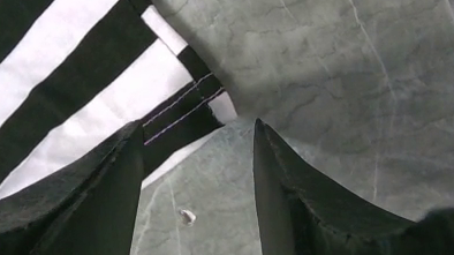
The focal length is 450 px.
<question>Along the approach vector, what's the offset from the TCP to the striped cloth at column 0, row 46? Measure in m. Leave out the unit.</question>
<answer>0.052</answer>
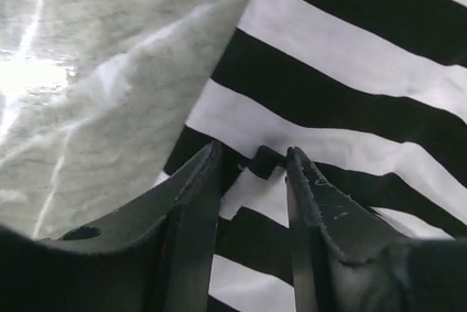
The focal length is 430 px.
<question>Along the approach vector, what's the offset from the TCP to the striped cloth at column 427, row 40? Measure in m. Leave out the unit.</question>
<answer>0.028</answer>
